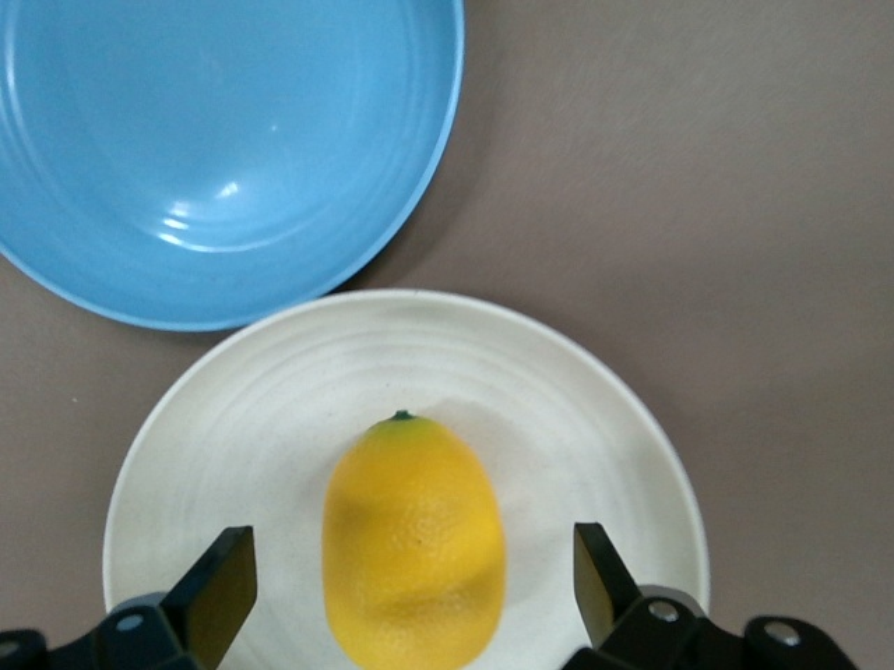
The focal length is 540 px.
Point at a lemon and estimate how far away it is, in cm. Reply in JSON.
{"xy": [414, 542], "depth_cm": 16.5}
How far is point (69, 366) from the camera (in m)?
0.228
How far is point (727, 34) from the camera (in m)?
0.204
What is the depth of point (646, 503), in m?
0.192
